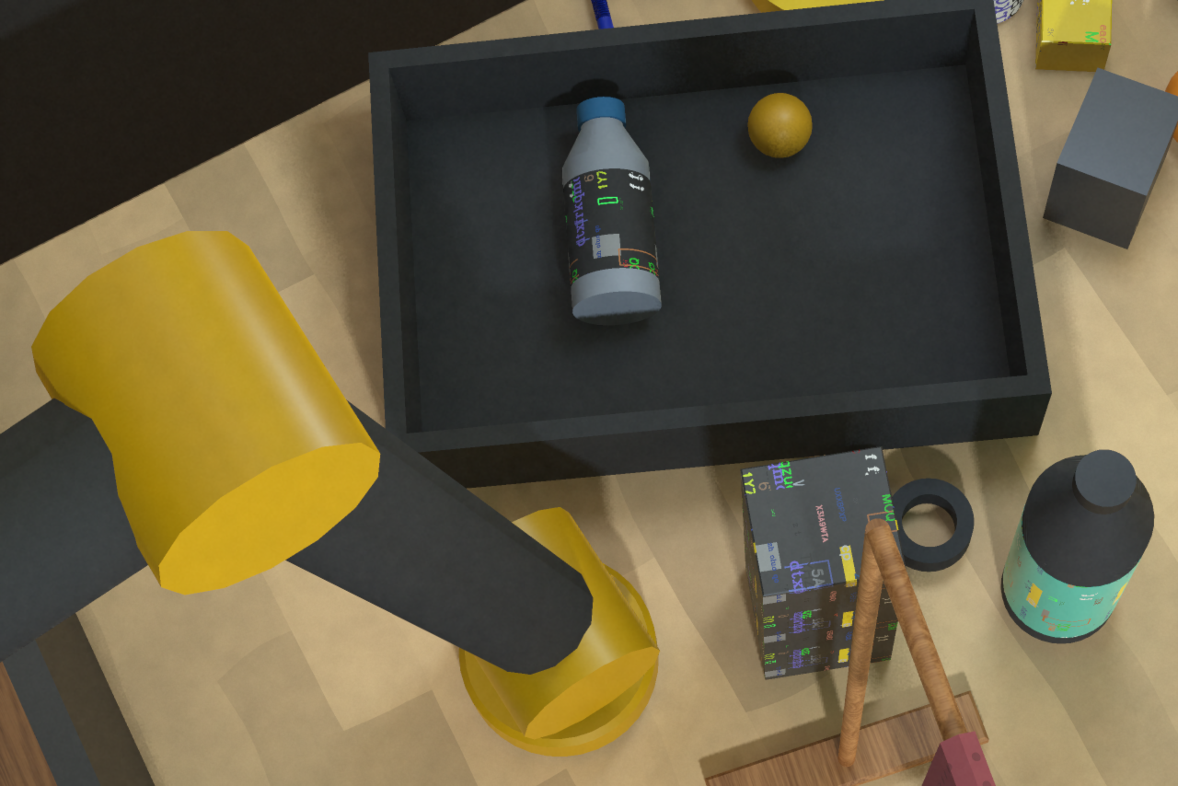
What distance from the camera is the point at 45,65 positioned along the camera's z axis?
176.4 cm

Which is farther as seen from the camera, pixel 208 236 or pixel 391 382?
pixel 391 382

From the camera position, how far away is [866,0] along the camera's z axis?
1.481m

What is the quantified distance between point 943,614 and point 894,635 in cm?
7.4

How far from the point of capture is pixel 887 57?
4.814ft

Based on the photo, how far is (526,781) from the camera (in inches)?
53.36

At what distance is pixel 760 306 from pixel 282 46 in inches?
24.57

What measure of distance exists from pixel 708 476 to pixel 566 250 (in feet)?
0.561

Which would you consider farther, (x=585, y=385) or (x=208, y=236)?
(x=585, y=385)

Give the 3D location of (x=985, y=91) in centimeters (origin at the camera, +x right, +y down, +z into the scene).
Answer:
(23.6, -18.0, 140.3)

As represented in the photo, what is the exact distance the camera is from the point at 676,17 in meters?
1.514

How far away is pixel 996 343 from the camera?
1.420 metres

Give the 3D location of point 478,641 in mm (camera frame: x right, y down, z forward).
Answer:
(-53, 119, 1133)

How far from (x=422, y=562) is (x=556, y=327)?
0.478 metres

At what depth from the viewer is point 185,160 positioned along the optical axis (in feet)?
6.501

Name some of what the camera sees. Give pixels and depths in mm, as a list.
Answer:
- ball [779,125]: 1438 mm

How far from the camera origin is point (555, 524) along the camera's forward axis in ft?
4.197

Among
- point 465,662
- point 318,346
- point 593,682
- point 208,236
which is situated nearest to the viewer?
point 208,236
